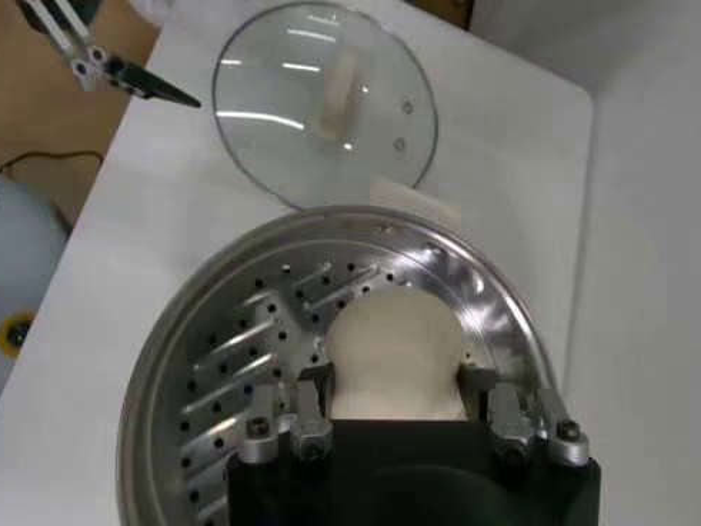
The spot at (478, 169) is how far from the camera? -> Somewhere near 61.0 centimetres.
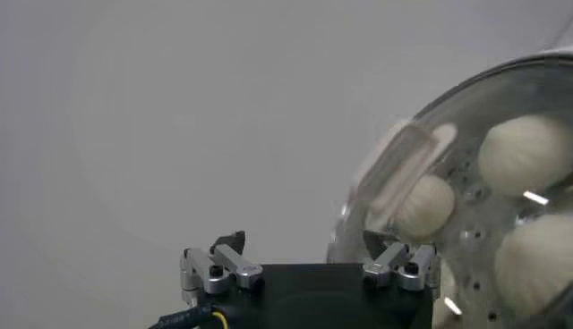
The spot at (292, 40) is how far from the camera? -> Somewhere near 53.8 centimetres.
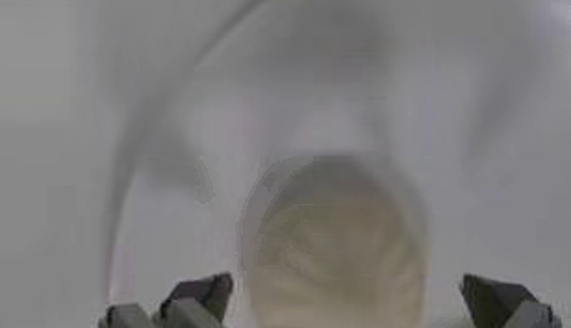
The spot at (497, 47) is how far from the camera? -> Somewhere near 27.2 centimetres.
